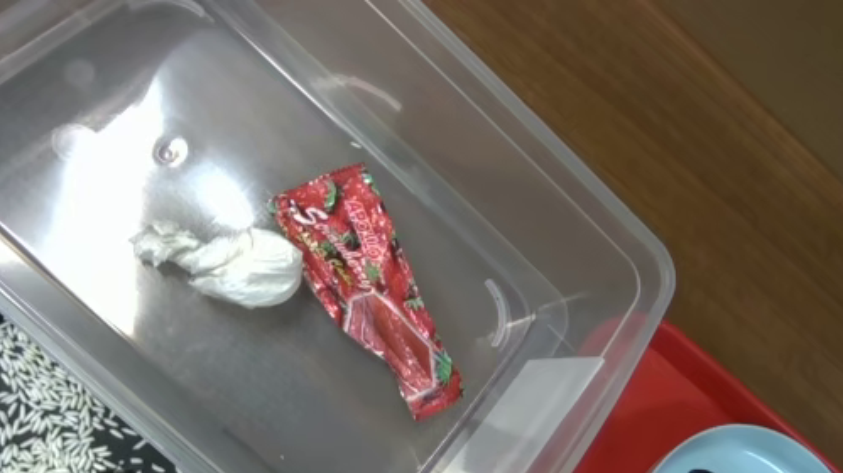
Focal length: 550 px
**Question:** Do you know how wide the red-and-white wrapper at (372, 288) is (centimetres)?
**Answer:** 4.6 centimetres

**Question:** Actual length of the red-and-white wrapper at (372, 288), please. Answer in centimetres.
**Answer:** 13.6 centimetres

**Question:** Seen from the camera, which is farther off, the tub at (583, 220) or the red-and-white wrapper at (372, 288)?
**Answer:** The red-and-white wrapper

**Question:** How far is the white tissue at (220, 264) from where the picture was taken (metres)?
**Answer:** 0.247 metres

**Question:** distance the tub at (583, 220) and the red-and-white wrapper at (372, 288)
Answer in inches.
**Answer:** 4.3 inches

